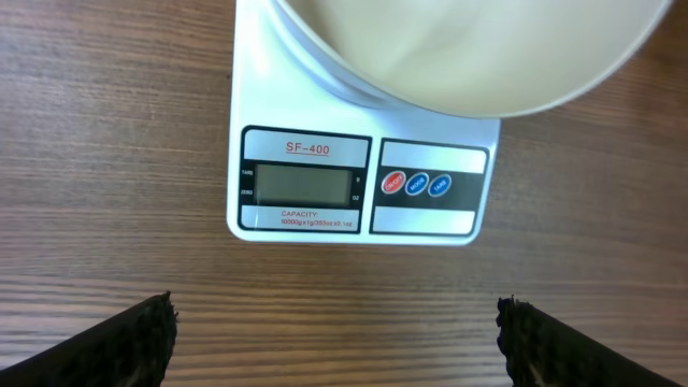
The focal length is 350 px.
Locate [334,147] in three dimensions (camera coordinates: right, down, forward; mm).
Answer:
(-5, -25, 186)

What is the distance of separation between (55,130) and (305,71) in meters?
0.132

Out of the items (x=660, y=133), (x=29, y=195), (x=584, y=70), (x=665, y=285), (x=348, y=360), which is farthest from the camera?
(x=665, y=285)

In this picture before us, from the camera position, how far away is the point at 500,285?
24.7cm

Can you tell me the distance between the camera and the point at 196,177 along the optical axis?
0.194 m

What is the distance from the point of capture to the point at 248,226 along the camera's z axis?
18.6 centimetres

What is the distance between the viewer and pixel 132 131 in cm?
18.4

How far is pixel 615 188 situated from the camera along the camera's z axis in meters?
0.259

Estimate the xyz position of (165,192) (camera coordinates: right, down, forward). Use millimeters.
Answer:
(-99, -1, 191)

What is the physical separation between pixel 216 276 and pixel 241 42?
0.129 m

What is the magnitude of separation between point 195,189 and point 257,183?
0.133 ft

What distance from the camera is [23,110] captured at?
172 mm

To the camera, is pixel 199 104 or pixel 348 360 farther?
pixel 348 360

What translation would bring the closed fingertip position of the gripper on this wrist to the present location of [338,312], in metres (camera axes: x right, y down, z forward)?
(-0.003, 0.042, 0.128)

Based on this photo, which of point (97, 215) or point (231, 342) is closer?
point (97, 215)

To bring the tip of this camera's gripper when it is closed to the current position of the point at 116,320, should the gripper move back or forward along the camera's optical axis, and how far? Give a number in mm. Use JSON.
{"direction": "back", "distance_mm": 20}

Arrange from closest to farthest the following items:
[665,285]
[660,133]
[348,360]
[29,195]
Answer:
[29,195] < [348,360] < [660,133] < [665,285]

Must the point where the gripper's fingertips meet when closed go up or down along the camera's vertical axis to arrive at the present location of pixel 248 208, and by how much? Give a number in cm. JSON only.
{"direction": "up", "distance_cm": 2.7}

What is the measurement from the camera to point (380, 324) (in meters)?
0.230

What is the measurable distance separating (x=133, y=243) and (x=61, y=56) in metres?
0.101

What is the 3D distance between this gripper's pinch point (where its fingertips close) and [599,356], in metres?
0.058

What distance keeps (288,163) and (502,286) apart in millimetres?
176

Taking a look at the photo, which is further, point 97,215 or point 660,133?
point 660,133

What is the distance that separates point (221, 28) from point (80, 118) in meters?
0.087

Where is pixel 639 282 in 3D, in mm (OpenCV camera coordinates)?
(236, 70, 277)

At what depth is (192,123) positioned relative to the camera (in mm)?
189

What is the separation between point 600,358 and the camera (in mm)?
64
